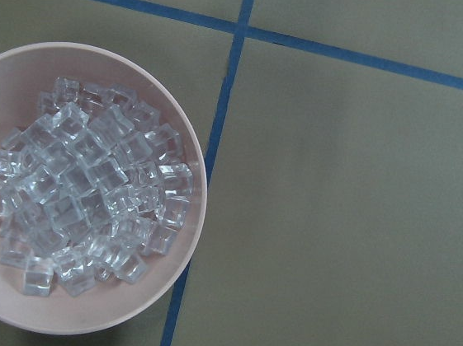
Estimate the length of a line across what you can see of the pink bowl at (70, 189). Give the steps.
True size: about 20.0 cm
Edges: (70, 43), (70, 334)
Size in the image = 334 - 43 = 291 px
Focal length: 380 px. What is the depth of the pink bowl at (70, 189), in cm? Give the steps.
Distance = focal length * true size / size in the image = 380 * 20.0 / 291 = 26.1 cm
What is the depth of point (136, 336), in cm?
36.5
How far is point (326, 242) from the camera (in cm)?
36.0
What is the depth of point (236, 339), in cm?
36.5
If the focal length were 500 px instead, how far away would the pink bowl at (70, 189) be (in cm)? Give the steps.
Distance = focal length * true size / size in the image = 500 * 20.0 / 291 = 34.4 cm
